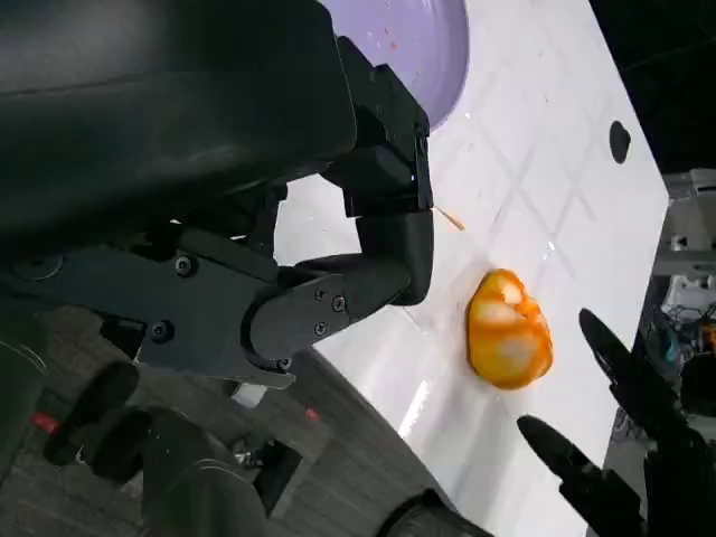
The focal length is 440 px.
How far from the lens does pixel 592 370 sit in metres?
0.523

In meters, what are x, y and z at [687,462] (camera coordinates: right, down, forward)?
(0.192, 0.115, 0.258)

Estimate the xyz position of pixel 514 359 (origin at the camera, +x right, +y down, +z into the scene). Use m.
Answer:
(0.123, 0.073, 0.360)

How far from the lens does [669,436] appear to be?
26.9 centimetres

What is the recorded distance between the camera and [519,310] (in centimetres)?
37.1

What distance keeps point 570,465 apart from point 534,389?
15.2cm

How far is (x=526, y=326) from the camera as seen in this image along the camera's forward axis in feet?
1.191

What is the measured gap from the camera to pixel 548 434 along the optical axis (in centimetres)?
31.8

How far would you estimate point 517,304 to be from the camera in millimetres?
374

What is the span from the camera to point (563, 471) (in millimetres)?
304

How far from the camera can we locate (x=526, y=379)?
0.367 meters

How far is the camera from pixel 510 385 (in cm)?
37.5

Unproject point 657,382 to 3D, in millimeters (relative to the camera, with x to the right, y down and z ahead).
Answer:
(192, 74, 285)
